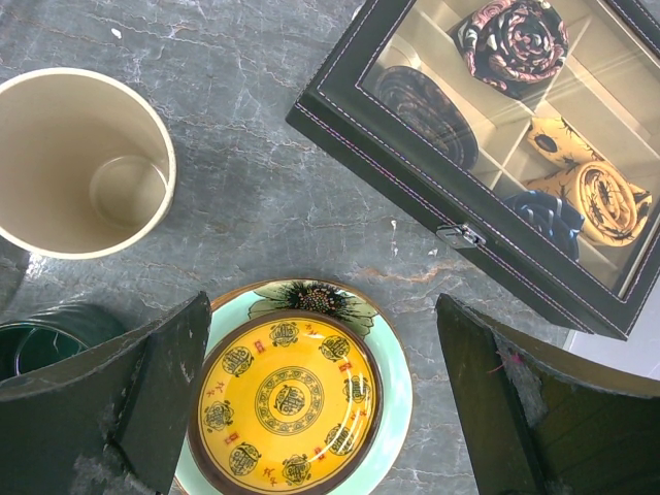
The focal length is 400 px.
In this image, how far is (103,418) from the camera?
0.258 ft

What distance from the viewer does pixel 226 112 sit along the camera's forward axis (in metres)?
0.323

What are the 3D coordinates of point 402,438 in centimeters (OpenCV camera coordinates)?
(6.1, 15.7, 33.1)

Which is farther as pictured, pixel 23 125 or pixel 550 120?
pixel 550 120

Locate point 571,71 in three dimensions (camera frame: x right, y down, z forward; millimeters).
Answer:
(203, -148, 333)

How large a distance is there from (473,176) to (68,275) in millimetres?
309

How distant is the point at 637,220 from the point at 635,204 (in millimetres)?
14

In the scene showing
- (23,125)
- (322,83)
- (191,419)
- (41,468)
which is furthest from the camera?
(191,419)

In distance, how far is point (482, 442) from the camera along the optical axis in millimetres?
108

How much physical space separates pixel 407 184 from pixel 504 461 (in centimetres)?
23.5

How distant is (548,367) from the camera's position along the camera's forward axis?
0.080 metres

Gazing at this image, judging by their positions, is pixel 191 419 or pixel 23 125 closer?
pixel 23 125

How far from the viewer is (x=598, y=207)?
1.107 ft

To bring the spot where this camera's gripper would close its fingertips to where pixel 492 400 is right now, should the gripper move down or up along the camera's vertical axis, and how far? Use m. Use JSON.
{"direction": "down", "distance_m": 0.017}

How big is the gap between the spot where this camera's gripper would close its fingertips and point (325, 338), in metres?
0.179

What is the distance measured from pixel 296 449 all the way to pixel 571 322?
0.274 m

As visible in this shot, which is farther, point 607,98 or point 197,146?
point 607,98

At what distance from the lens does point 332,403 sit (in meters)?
0.326

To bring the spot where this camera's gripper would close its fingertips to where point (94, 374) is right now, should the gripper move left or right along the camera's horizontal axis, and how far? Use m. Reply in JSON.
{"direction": "left", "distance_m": 0.044}

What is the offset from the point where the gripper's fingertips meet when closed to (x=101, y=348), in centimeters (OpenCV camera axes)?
(-5.3, 0.3, -5.3)

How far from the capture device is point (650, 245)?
0.348 meters

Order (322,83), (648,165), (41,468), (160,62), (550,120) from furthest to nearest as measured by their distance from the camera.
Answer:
(648,165), (550,120), (160,62), (322,83), (41,468)

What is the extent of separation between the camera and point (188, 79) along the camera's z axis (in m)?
0.314

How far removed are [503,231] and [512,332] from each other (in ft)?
0.729

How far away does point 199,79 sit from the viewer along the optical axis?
1.038 ft

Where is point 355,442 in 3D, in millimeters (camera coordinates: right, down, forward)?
(22, 157, 324)

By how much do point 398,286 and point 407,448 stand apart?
0.501 feet
